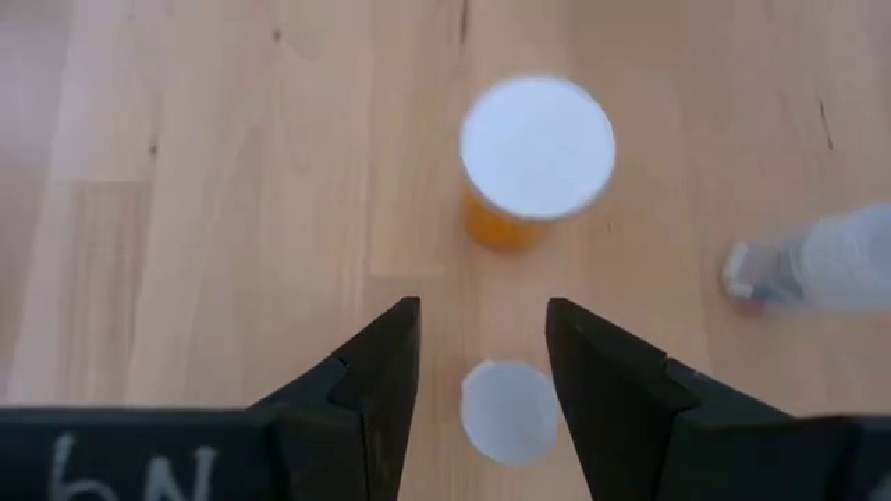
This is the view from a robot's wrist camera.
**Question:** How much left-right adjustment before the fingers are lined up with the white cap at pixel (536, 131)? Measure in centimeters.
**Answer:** right 1.6

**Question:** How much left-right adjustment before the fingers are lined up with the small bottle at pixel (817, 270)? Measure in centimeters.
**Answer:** right 10.8

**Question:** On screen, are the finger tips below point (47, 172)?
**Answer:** yes

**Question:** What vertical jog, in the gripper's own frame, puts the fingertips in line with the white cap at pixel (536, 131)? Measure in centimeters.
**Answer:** up 4.3

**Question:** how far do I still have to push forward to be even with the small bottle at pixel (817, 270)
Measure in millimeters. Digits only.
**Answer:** 35

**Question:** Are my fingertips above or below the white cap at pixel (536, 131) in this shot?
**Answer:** below

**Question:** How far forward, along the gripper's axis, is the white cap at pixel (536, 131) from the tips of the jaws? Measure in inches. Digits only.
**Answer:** 1.5

